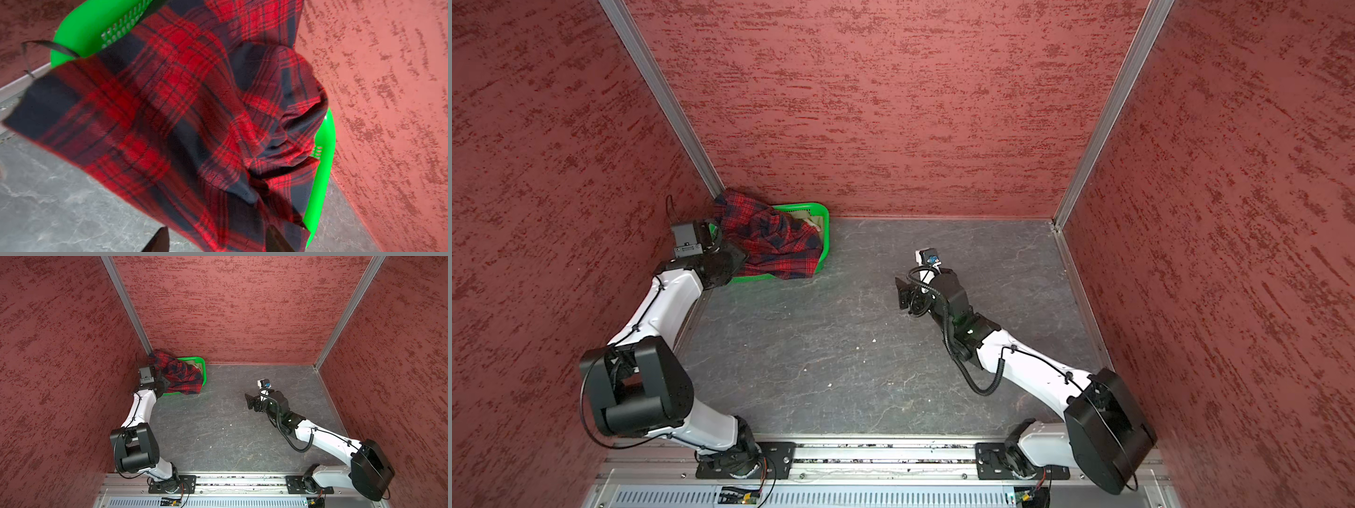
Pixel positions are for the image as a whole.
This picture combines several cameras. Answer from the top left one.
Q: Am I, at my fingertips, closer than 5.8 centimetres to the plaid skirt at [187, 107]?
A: no
